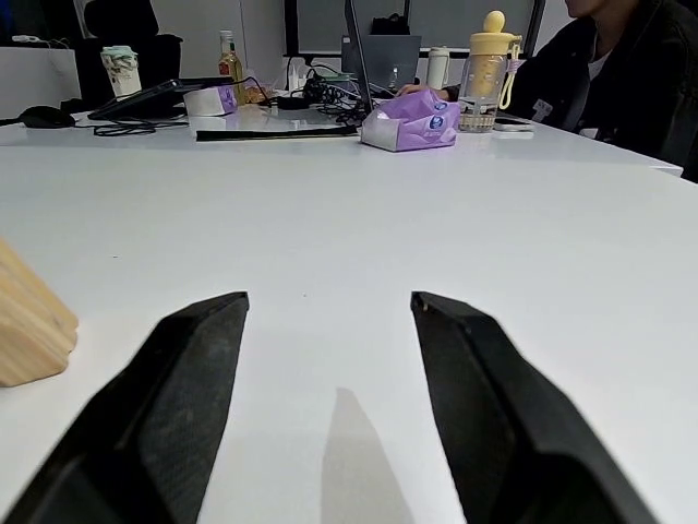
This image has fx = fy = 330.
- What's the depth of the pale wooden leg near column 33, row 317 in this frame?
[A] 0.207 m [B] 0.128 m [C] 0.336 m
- B
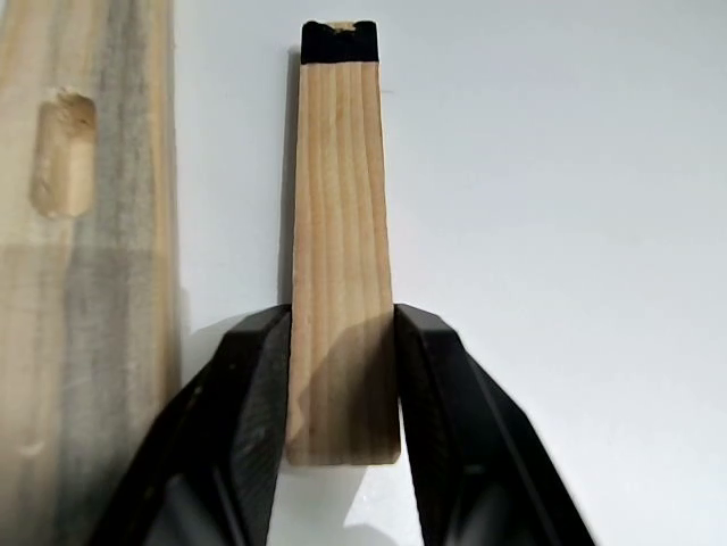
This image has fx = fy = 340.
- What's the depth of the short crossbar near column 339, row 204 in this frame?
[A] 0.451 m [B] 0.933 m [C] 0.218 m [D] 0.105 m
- D
